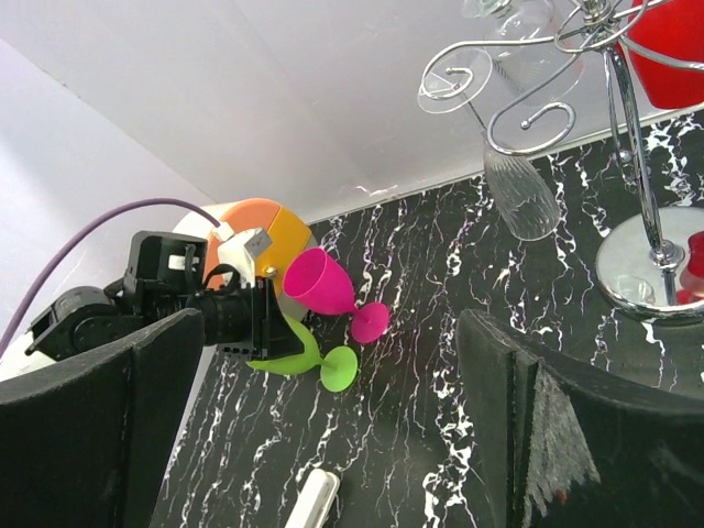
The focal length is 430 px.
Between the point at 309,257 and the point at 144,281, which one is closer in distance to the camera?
the point at 144,281

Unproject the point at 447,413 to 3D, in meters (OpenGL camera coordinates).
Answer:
(0.120, -0.185, -0.551)

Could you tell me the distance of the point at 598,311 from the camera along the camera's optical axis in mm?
504

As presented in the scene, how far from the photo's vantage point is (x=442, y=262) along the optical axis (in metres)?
0.692

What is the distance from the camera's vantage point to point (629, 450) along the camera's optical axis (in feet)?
0.200

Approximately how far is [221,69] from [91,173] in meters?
0.343

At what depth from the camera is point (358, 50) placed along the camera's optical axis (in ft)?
2.130

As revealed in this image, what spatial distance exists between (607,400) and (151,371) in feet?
0.322

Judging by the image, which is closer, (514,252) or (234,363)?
(514,252)

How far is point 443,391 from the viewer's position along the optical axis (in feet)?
1.875

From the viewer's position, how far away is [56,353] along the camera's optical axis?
1.203 ft

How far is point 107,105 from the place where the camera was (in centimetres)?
85.9

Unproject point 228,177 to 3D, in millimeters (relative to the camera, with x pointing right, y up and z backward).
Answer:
(-280, 203, -971)

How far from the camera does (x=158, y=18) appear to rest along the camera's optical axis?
679 millimetres

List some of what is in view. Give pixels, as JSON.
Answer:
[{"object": "rack", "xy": [630, 143]}]

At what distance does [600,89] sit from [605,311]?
0.326 metres

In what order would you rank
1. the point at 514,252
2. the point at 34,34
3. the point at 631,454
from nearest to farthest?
the point at 631,454 < the point at 514,252 < the point at 34,34

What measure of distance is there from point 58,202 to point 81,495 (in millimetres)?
881
